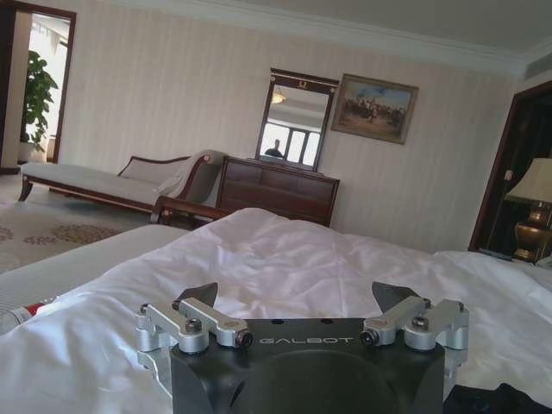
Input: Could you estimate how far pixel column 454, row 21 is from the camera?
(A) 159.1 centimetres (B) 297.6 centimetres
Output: B
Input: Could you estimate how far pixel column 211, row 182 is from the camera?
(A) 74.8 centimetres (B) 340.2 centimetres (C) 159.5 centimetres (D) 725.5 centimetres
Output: B
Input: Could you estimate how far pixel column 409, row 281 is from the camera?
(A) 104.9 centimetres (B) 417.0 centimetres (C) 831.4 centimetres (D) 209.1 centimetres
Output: A
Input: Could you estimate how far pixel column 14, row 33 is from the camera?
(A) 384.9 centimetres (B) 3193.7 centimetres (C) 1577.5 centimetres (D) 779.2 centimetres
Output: A
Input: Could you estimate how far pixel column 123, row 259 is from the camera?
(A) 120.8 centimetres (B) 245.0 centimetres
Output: A
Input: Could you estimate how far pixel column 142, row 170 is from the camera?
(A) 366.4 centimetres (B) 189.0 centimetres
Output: A
